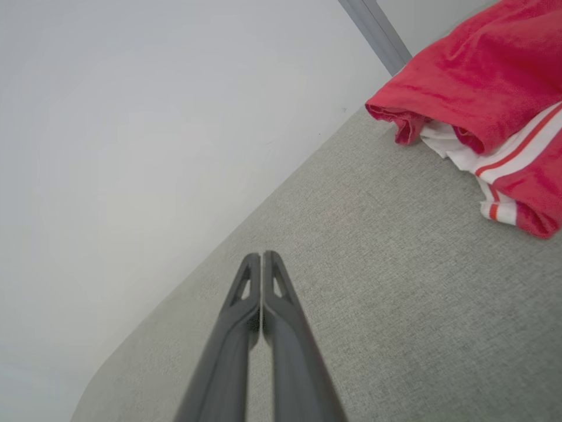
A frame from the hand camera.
1. Give the depth of the garment near (514, 105) relative to the camera. No need to be exact.
7 inches.
2. In this photo, does point (335, 353) lie less than 5 inches from the point the shot was taken from?
Nope.
3. Estimate the distance that separates point (187, 118) and the garment near (514, 105). No need to be exact.
17 inches.
4. Could you estimate how far point (356, 37) is from the camera? No need to be exact.
21 inches.
5. What's the distance from my viewpoint to point (552, 135)? No need to be exact.
7 inches.
6. Estimate how far from the lens point (187, 118) is. No need to be exact.
19 inches.
7. how far is point (381, 303) from point (356, 37) in real life
No need to be exact.
20 inches.
